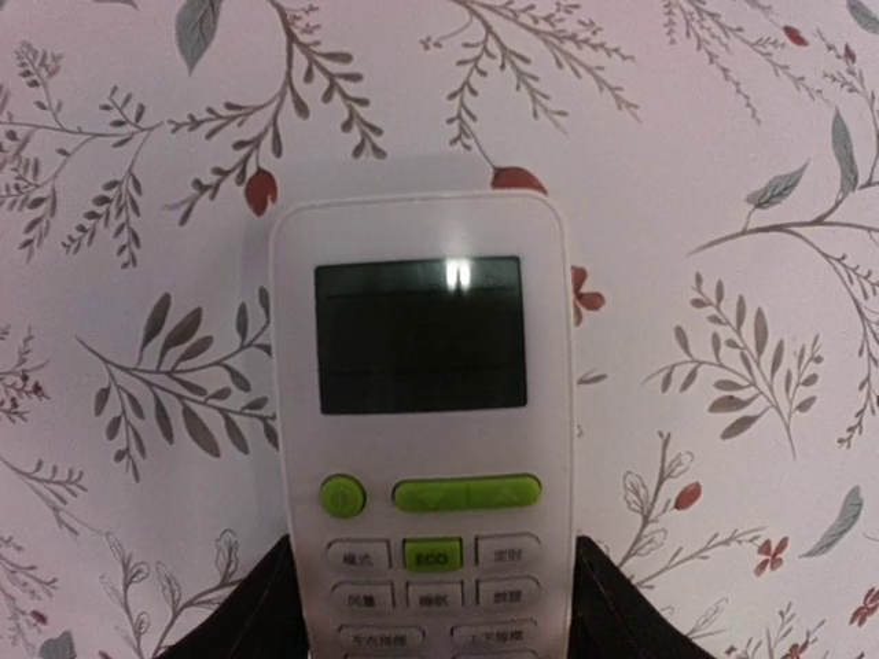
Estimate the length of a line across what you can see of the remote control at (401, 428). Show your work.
Real size ≈ 5.3 cm
Edge pixels: (278, 433), (573, 423)
Size in pixels = sqrt((573 - 278)^2 + (433 - 423)^2) = 295 px
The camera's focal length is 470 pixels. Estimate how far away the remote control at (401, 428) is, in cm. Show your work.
Depth = focal length * real size / size in pixels = 470 * 5.3 / 295 = 8.4 cm
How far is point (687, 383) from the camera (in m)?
0.10
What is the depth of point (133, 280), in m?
0.10
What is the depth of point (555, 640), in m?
0.08
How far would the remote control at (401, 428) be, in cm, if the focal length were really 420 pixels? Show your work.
Depth = focal length * real size / size in pixels = 420 * 5.3 / 295 = 7.5 cm
